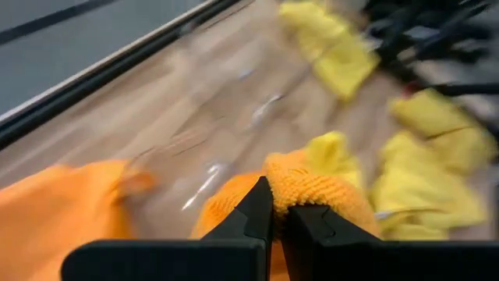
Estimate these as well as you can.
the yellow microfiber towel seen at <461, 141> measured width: 10.2 cm.
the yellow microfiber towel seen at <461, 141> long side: 20.8 cm.
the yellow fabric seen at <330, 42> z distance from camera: 57.3 cm.
